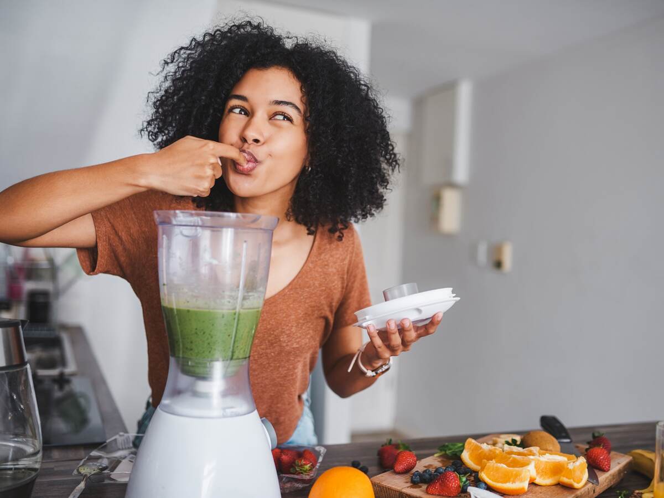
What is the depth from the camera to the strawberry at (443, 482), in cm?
88.7
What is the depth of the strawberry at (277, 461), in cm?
95.7
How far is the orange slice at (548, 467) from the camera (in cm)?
94.8
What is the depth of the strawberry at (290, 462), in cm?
94.1
